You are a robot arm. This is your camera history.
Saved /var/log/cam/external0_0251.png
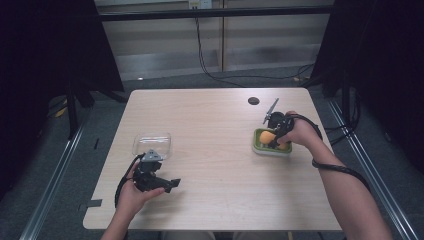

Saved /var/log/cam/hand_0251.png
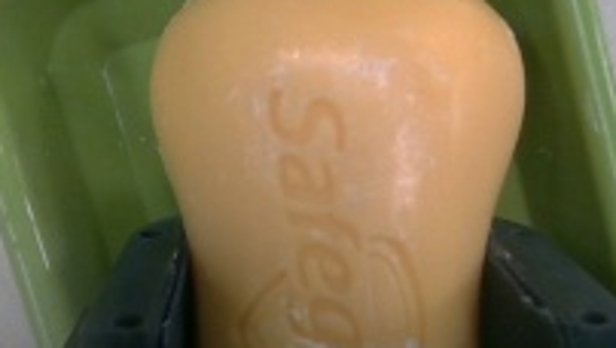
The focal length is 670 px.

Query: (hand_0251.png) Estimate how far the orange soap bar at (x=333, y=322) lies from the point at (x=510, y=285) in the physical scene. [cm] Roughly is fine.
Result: 2 cm
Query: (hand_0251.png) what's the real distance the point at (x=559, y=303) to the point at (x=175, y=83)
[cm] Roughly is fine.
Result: 5 cm
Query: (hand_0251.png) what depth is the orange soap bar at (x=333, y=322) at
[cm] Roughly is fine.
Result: 8 cm
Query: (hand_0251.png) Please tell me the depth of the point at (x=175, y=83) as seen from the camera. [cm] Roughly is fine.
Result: 8 cm
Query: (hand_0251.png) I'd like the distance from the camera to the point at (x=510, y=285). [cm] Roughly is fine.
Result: 8 cm
